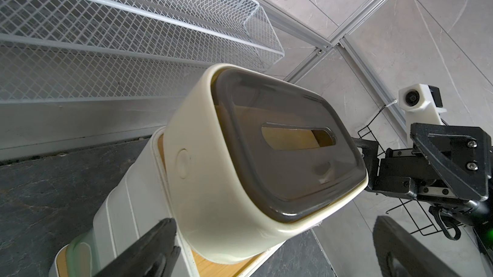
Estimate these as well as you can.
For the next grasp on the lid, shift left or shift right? left
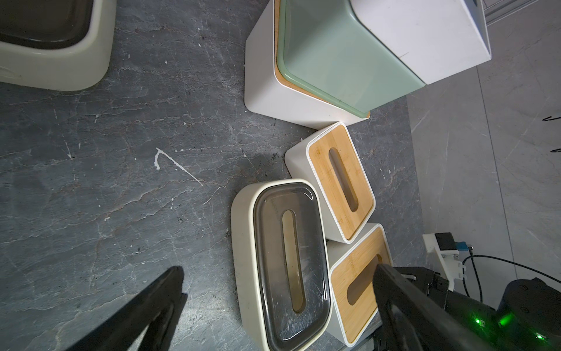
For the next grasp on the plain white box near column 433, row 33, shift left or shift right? right
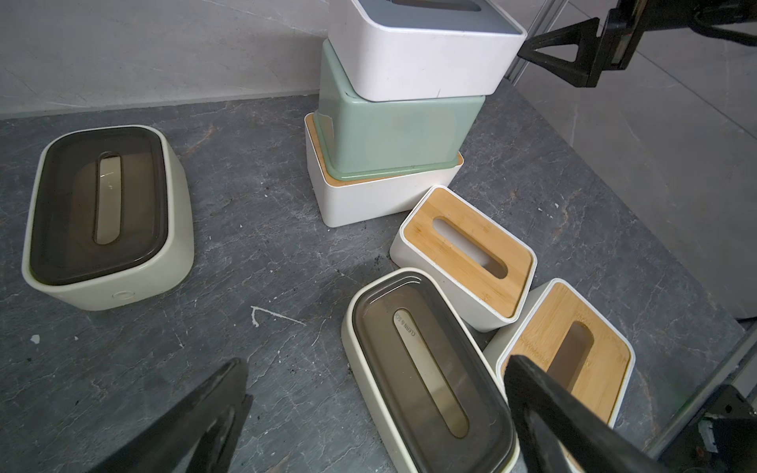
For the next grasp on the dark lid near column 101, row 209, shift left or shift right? left
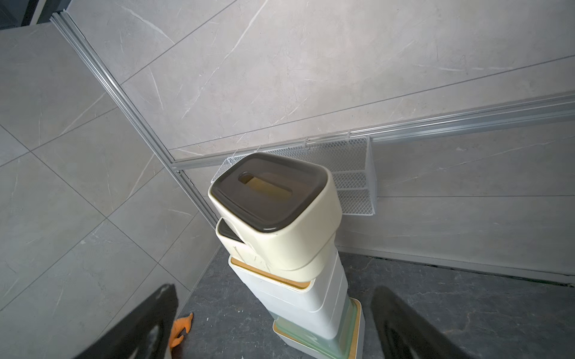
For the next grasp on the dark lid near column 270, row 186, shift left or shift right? left
